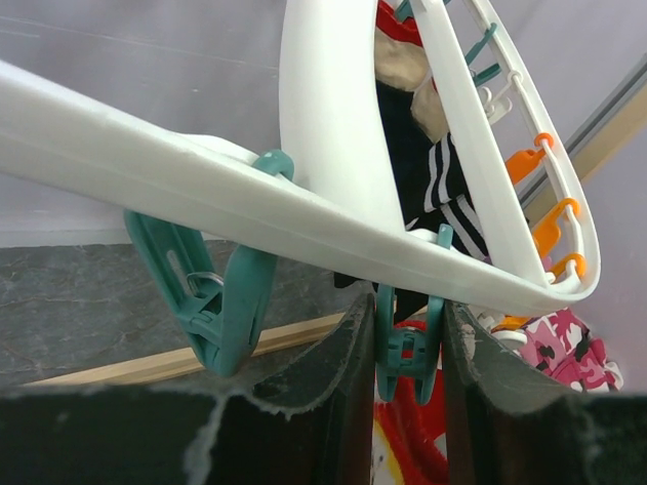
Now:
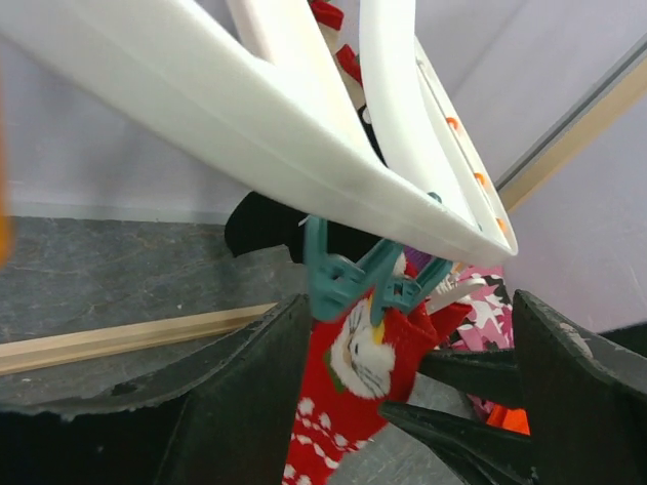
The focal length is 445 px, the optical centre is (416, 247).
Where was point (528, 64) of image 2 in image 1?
[570, 37]
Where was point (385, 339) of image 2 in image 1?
moved
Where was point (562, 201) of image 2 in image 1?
[615, 187]
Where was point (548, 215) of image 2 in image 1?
[599, 204]
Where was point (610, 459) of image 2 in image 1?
on the gripper
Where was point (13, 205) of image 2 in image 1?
[42, 235]
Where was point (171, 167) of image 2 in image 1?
hidden
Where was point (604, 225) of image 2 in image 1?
out of view
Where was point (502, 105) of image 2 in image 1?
[543, 86]
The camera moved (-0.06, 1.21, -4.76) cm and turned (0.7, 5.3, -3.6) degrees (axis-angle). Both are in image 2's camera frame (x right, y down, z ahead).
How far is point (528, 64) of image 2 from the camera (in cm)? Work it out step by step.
In image 1: (570, 37)
Lens distortion: small
With the camera's turn undone = (570, 37) rotated by (-0.7, -5.3, 3.6) degrees = (537, 58)
Shift in x = 537 - 528 = 9 px, too small to triangulate
Depth: about 62.8 cm
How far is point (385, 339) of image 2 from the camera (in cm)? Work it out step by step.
In image 1: it moved, so can't triangulate
Depth: about 21.1 cm
